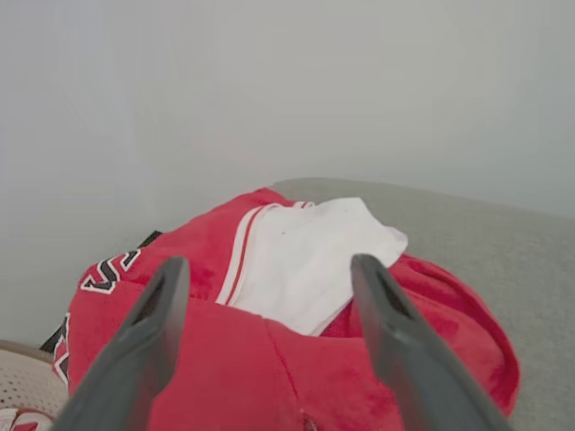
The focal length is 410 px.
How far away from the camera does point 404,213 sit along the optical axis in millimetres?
381

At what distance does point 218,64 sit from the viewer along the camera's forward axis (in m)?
0.558

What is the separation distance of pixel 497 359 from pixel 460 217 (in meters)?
0.168

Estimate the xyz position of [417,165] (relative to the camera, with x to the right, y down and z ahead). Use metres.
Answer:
(0.166, -0.065, 0.532)

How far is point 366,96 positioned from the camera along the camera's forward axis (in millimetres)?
505

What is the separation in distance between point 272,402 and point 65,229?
590 mm

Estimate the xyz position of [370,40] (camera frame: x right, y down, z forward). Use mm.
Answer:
(94, -199, 466)

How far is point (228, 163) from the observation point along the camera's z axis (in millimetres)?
659

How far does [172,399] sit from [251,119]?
45.3cm

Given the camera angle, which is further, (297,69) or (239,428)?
(297,69)

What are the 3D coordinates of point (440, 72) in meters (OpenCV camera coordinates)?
(0.170, -0.160, 0.459)

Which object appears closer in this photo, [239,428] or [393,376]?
[393,376]

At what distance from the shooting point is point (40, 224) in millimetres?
609

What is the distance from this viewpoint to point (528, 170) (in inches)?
19.09

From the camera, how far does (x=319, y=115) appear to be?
544 millimetres

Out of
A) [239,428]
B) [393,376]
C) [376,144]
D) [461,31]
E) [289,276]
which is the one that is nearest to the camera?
[393,376]

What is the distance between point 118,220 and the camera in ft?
2.499

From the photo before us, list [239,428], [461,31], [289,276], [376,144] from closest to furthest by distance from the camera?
[239,428]
[289,276]
[461,31]
[376,144]

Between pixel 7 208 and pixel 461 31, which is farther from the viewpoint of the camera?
pixel 7 208

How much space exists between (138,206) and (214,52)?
0.379 metres

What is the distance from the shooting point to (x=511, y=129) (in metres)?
0.466

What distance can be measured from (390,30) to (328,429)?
412mm

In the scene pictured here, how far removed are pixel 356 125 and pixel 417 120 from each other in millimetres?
76
